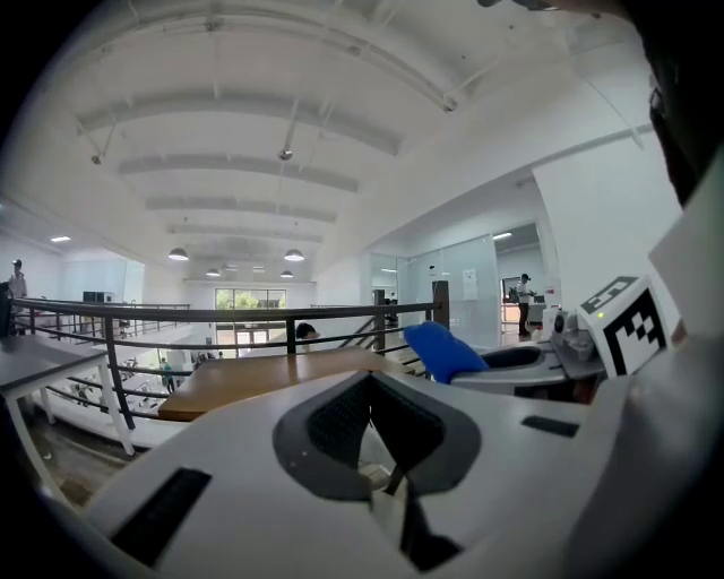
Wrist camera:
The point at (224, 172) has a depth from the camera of 234.4 cm.
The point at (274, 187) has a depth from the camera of 310.5 cm.
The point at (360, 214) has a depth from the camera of 353.5 cm.
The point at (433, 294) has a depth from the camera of 190.1 cm.
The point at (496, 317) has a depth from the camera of 282.6 cm.
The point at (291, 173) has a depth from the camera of 282.8 cm.
